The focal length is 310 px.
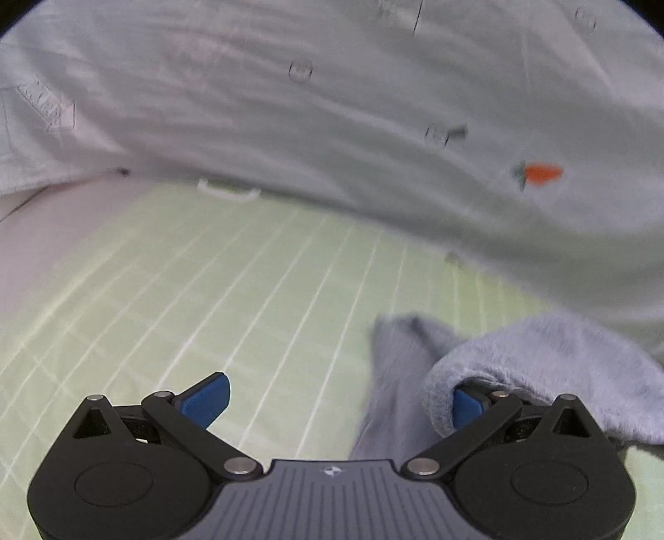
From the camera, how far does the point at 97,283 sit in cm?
23.6

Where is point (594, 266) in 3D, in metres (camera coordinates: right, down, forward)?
(0.378, -0.045, 0.323)

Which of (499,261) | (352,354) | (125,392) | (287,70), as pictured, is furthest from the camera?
(499,261)

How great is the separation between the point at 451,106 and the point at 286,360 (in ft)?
1.05

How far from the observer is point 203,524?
0.04 metres

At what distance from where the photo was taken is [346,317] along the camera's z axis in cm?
27.6

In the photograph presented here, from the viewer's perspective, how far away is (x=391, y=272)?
338 mm

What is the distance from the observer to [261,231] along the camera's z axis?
34.0 cm

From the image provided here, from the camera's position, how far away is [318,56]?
283mm

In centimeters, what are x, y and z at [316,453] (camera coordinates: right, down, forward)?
(-0.9, 10.2, 18.5)

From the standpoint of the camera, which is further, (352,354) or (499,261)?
(499,261)

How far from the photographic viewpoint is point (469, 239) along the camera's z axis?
0.38 metres

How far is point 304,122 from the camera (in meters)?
0.34

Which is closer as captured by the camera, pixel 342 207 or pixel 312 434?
pixel 312 434

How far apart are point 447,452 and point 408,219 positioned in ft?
1.18

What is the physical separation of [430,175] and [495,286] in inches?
6.64

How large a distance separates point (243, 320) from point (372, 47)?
32.6 centimetres

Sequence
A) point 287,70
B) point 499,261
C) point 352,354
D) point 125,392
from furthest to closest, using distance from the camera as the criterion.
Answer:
1. point 499,261
2. point 287,70
3. point 352,354
4. point 125,392

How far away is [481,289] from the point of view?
14.10 inches

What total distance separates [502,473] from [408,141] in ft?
1.17

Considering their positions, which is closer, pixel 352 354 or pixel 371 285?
pixel 352 354

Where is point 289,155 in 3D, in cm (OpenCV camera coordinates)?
(-5.2, -18.1, 36.7)

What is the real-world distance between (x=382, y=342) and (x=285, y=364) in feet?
0.26
